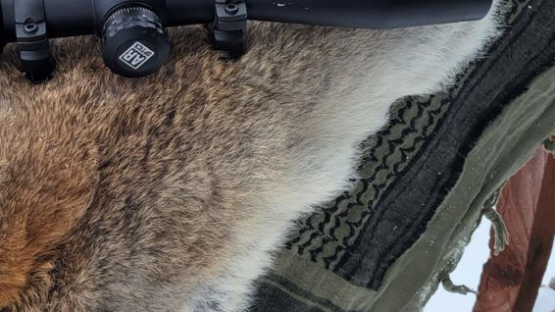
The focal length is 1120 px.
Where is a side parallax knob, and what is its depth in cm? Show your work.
Pixel: (133, 42)
Opposite edges: (122, 7), (145, 75)
Apparent size = sqrt((145 - 122)^2 + (75 - 7)^2) = 72 px
Real size ≈ 3.3 cm
Distance from the camera = focal length * real size / apparent size = 1120 * 3.3 / 72 = 51.3 cm
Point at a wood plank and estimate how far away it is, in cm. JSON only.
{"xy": [523, 245], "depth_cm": 80.4}
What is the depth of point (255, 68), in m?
0.550
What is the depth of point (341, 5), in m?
0.544
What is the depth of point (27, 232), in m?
0.494
